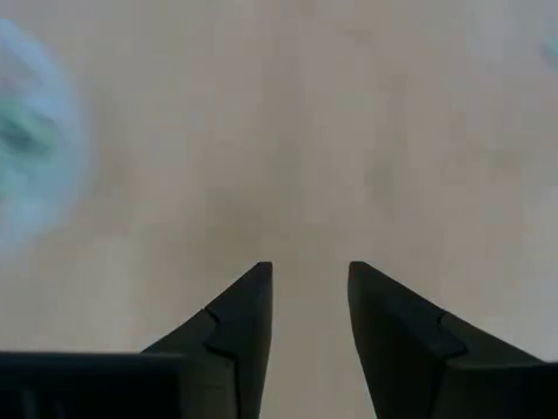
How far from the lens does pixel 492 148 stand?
25.0 centimetres

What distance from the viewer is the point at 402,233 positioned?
240 millimetres

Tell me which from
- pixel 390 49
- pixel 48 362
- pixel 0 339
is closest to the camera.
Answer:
pixel 48 362

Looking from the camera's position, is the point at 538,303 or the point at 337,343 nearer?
the point at 337,343

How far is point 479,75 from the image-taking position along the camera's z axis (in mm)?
248

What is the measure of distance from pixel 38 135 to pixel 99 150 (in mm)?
33

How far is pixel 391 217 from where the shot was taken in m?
0.238

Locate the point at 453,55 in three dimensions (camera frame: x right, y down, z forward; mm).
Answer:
(112, -99, 245)

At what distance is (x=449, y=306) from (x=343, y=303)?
7.1cm

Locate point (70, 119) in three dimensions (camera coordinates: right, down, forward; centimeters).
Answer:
(-11.8, -5.1, 20.7)

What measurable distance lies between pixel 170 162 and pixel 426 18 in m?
0.185

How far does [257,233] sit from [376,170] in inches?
3.29

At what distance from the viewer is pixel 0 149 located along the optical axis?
0.200m

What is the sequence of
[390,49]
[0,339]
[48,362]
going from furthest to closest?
[390,49] > [0,339] > [48,362]

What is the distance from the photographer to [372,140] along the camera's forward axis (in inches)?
9.31

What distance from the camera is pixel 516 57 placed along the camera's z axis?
252mm

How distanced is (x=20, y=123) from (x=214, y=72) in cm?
11.2

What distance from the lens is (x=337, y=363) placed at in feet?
0.762

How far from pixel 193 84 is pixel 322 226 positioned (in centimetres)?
11.4

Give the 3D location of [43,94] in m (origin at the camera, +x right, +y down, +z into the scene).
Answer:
(-0.132, -0.064, 0.205)

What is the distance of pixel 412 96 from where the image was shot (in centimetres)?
24.1

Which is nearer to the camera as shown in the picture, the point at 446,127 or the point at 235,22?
the point at 235,22
